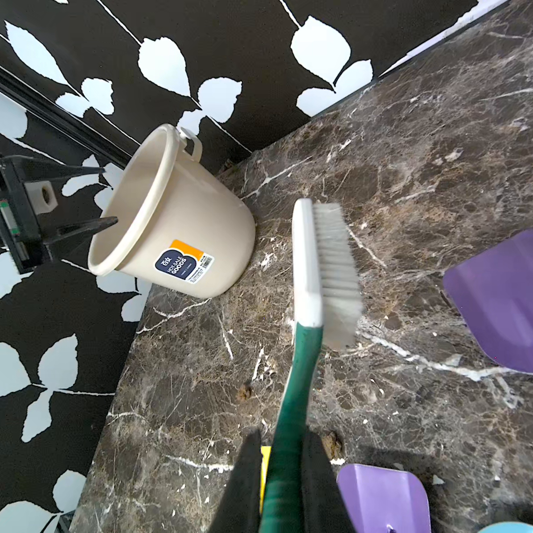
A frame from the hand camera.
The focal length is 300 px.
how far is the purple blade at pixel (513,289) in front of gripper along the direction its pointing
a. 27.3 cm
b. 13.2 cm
b
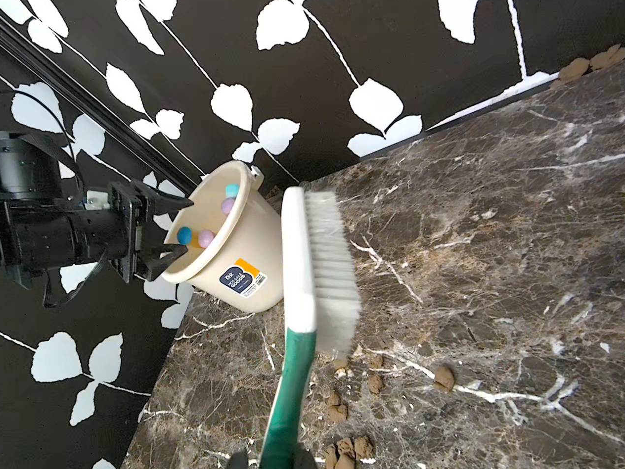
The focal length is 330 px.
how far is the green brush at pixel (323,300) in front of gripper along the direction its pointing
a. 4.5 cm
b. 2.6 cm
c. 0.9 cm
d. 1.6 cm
a
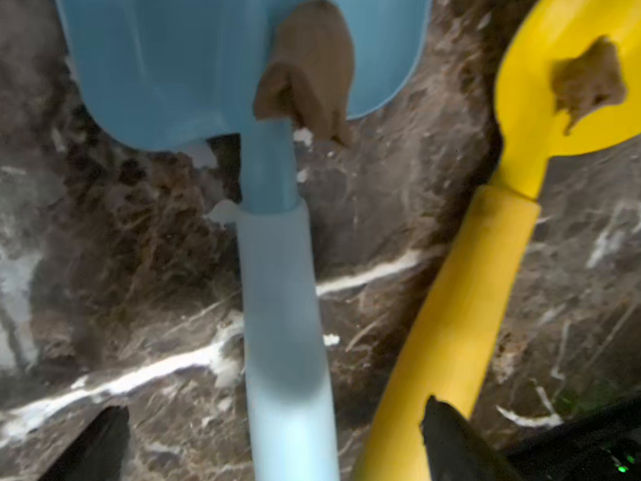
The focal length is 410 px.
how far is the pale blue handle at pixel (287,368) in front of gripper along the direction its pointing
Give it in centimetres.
0.8 cm
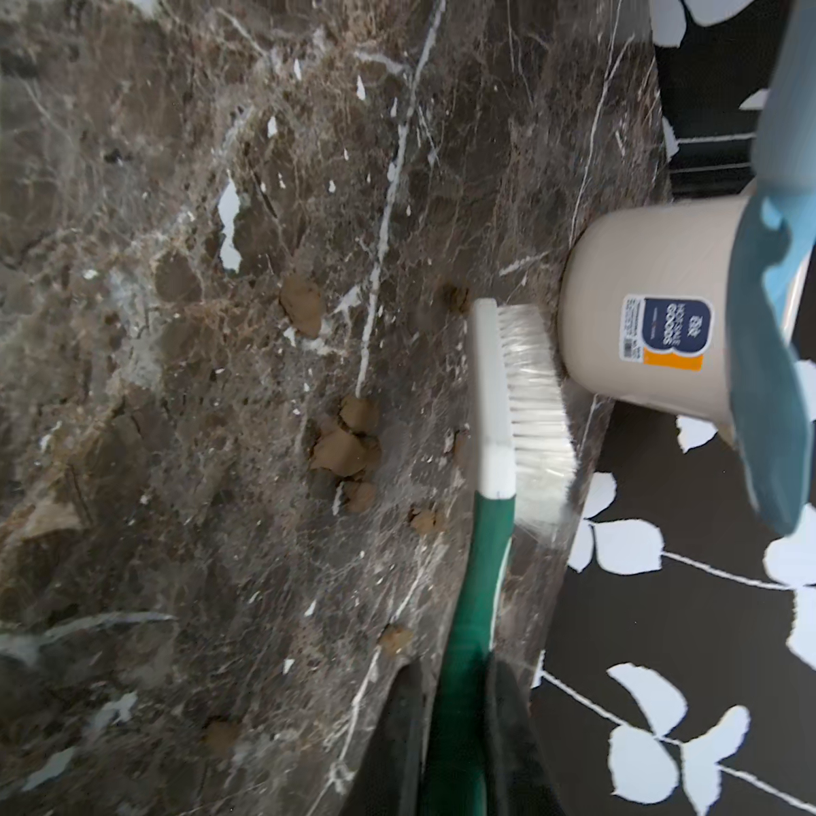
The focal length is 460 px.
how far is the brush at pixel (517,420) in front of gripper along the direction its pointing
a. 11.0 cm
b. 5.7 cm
b
